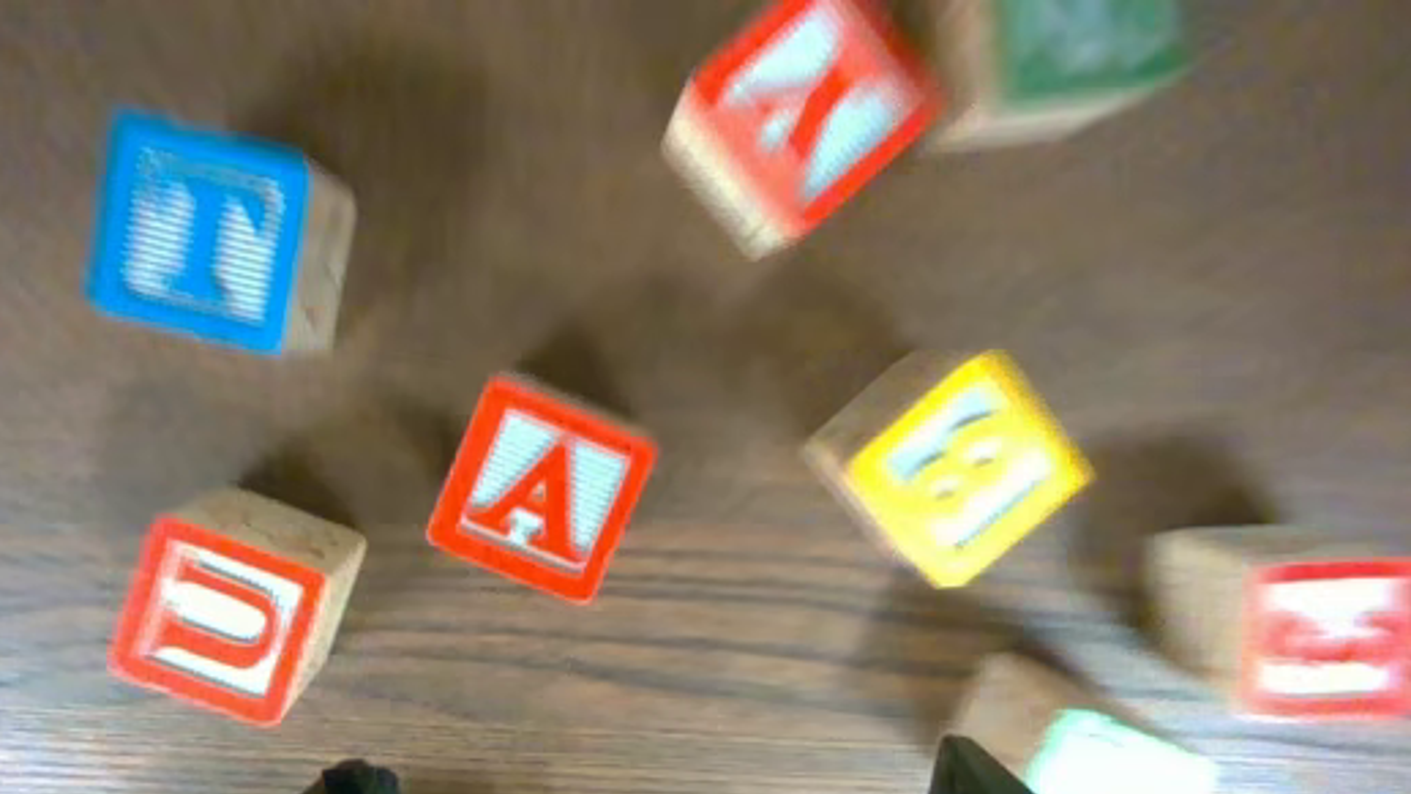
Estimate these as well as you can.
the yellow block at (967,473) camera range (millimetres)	151
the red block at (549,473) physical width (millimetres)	29
